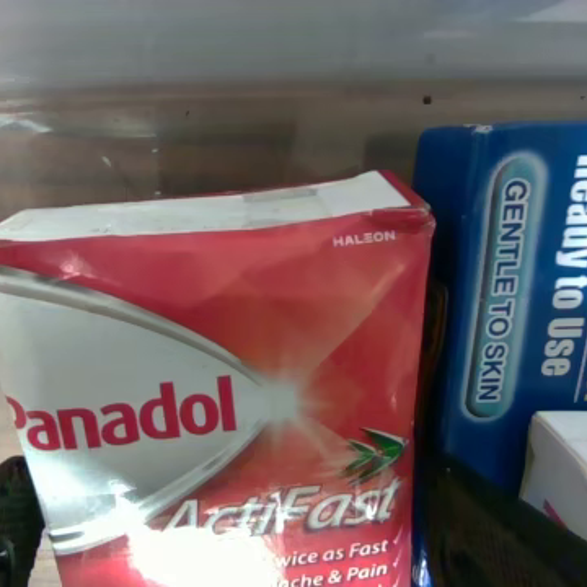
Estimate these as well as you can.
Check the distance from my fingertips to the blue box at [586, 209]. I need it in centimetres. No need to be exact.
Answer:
8 centimetres
